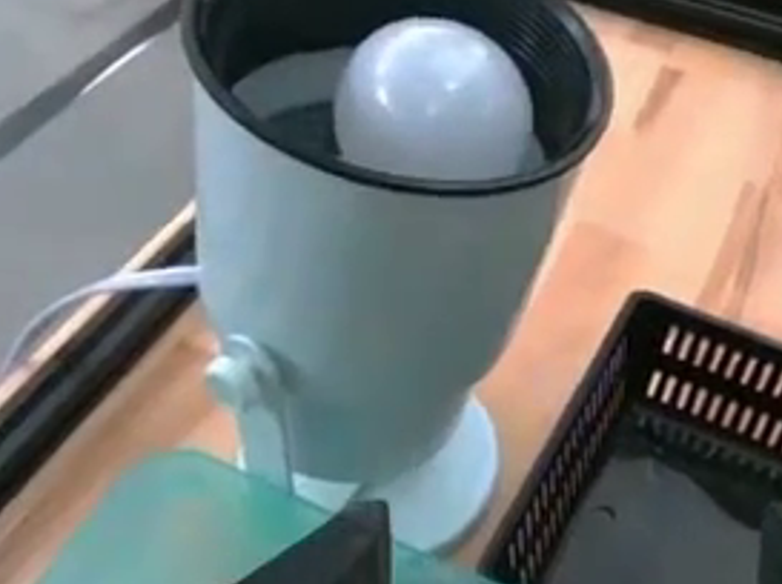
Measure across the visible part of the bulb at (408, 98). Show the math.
Actual size ≈ 5.2 cm
Edge pixels: (336, 98), (528, 98)
Size in pixels = 528 - 336 = 192 px
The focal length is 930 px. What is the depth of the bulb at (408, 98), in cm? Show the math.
Depth = focal length * actual size / size in pixels = 930 * 5.2 / 192 = 25.2 cm
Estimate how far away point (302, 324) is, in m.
0.244
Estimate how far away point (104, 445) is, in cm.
37.3
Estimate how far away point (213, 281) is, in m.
0.258
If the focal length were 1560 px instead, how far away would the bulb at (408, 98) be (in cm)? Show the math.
Depth = focal length * actual size / size in pixels = 1560 * 5.2 / 192 = 42.2 cm
